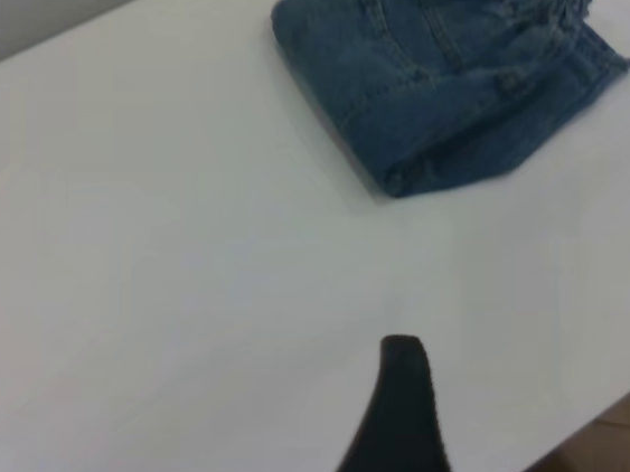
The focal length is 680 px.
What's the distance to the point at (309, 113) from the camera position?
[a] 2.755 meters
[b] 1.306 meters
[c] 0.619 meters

c

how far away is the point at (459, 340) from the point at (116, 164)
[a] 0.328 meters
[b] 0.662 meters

a

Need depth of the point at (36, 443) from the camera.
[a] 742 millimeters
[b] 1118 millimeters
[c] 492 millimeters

c

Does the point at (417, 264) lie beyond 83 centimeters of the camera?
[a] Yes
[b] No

b

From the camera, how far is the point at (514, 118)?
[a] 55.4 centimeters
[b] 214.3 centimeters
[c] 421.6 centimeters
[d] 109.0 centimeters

a

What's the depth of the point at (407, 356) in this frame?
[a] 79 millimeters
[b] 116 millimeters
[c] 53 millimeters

b

